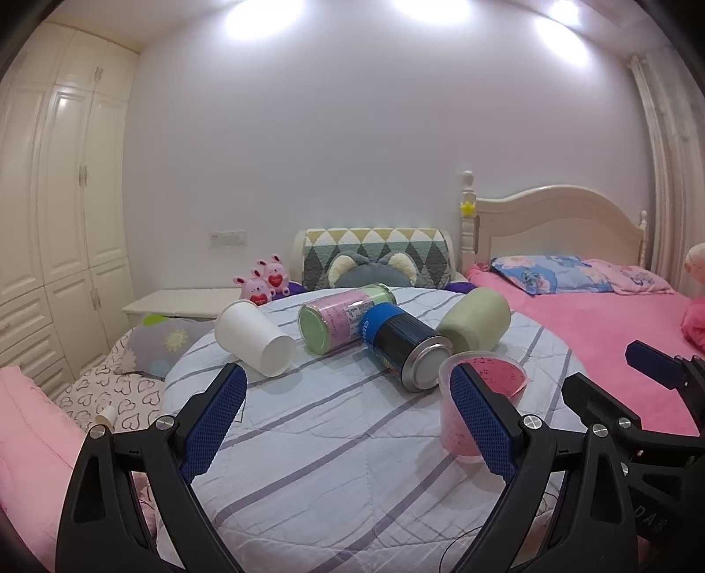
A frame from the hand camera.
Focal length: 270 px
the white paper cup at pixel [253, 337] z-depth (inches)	10.9
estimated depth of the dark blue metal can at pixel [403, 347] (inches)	9.9
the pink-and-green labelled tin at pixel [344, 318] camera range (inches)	13.0
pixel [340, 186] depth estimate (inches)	50.7
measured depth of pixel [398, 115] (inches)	45.3
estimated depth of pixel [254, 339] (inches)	10.8
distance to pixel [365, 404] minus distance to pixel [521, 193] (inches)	-36.7
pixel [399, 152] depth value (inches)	47.5
